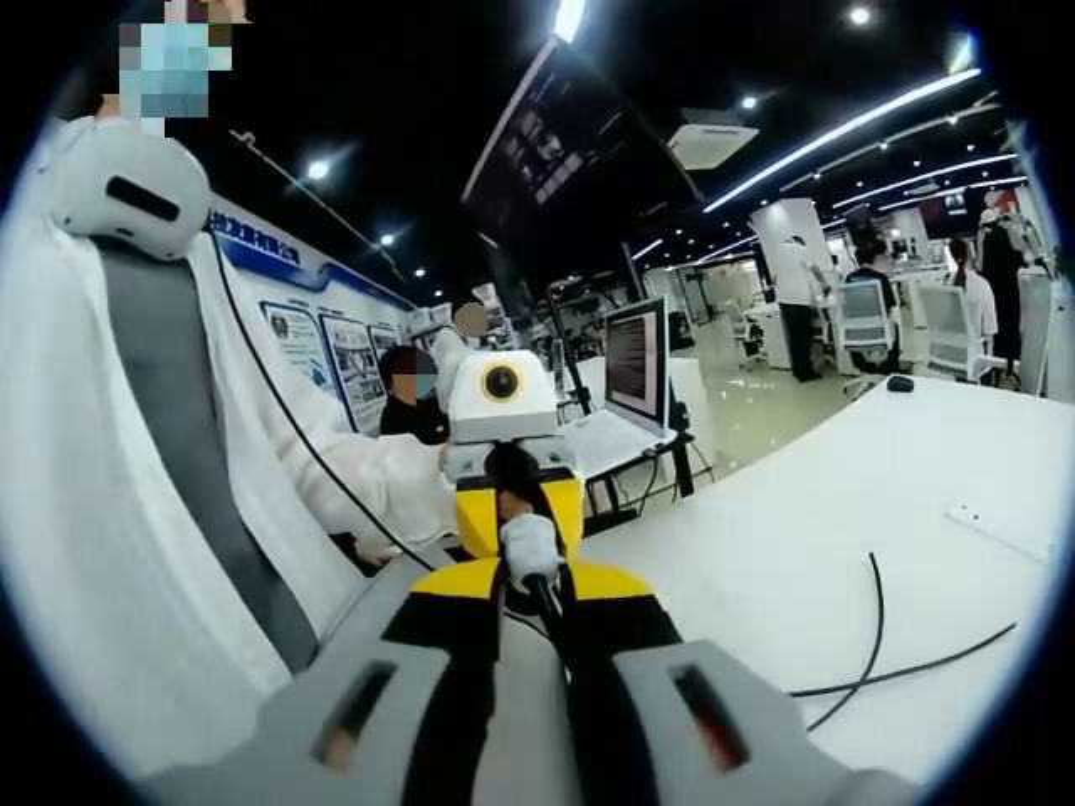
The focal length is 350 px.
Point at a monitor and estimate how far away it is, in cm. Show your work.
Location: (635, 331)
Endpoints: (636, 304), (636, 422)
Span in pixels = 422 − 304 = 118 px
Real span ≈ 23.7 cm
Depth = focal length × real span ÷ span in pixels = 350 × 23.7 ÷ 118 = 70.3 cm
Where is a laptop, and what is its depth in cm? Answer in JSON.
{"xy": [610, 437], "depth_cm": 70.3}
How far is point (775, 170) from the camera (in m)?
3.148
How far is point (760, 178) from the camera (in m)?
3.384
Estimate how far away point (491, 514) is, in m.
0.154
